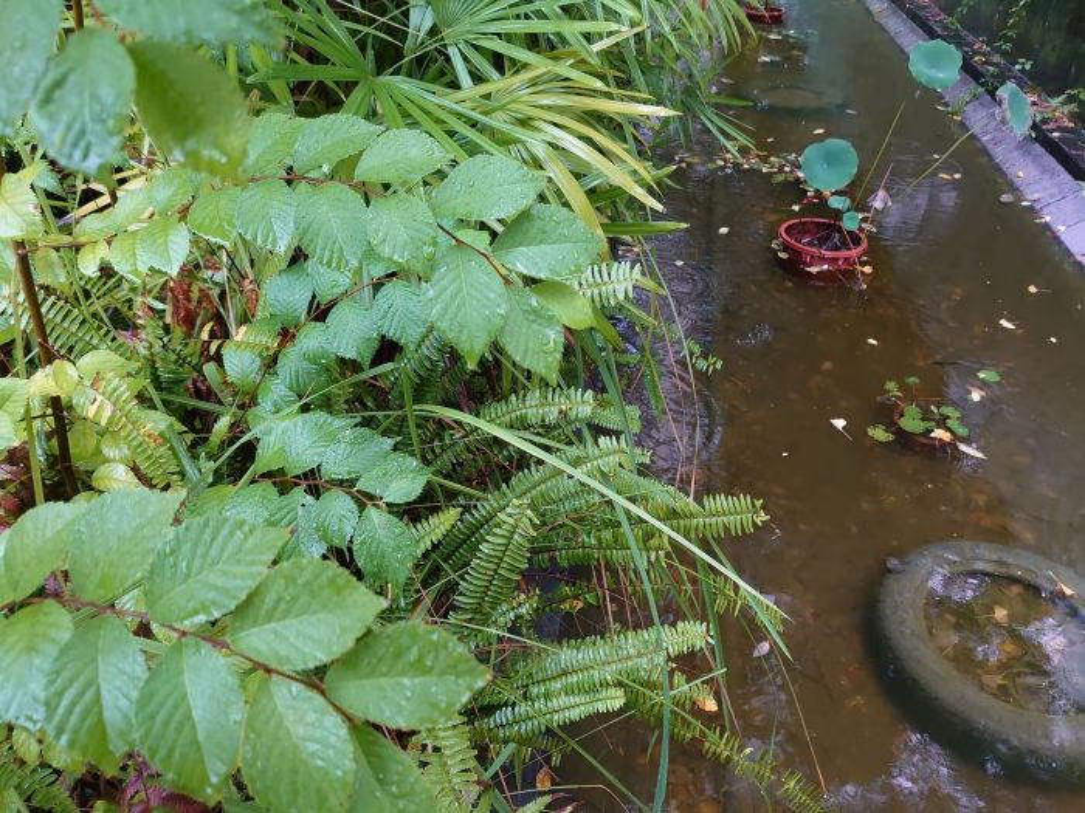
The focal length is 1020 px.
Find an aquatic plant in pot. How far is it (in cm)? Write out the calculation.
Pixel: (842, 168)
Edges: (786, 260), (1006, 84)
Apparent span = √((1006 - 786)² + (260 - 84)²) = 282 px
True span ≈ 88.2 cm
Distance from the camera = focal length × true span / apparent span = 1020 × 88.2 / 282 = 319.0 cm
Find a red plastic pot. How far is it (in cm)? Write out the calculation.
Pixel: (819, 256)
Edges: (778, 236), (857, 260)
Apparent span = √((857 - 778)² + (260 - 236)²) = 83 px
True span ≈ 25.3 cm
Distance from the camera = focal length × true span / apparent span = 1020 × 25.3 / 83 = 310.9 cm
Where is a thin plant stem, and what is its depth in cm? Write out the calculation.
Pixel: (47, 358)
Edges: (19, 240), (72, 497)
Apparent span = √((72 - 19)² + (497 - 240)²) = 262 px
True span ≈ 24.5 cm
Distance from the camera = focal length × true span / apparent span = 1020 × 24.5 / 262 = 95.4 cm
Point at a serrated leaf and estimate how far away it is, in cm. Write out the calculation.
Pixel: (406, 677)
Edges: (324, 683), (485, 671)
Apparent span = √((485 - 324)² + (683 - 671)²) = 161 px
True span ≈ 10.6 cm
Distance from the camera = focal length × true span / apparent span = 1020 × 10.6 / 161 = 67.2 cm
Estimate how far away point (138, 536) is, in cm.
68.8
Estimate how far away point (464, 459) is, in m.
1.519
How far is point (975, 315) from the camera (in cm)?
288.7
